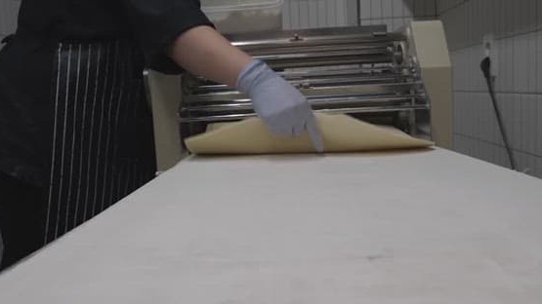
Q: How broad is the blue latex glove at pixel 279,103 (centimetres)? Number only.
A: 8.1
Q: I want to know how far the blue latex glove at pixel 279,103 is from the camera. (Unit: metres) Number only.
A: 1.572
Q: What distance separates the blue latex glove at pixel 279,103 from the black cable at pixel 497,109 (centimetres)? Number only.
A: 72.2
